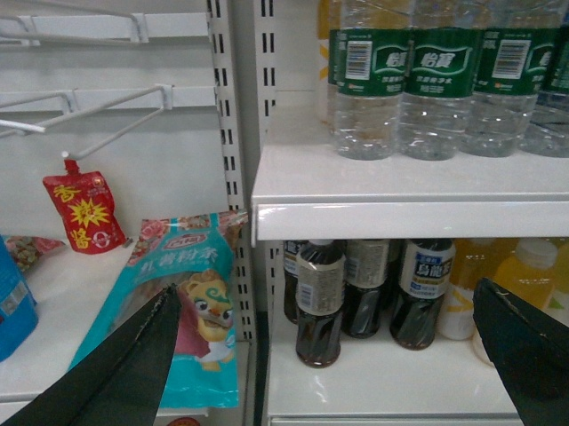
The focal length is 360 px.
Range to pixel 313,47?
Pixel 313,47 is at a depth of 55.0 cm.

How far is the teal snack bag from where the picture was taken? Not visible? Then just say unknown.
The teal snack bag appears at a camera distance of 47.0 cm.

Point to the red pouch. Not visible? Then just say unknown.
84,213

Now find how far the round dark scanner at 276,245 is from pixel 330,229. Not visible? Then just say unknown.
unknown

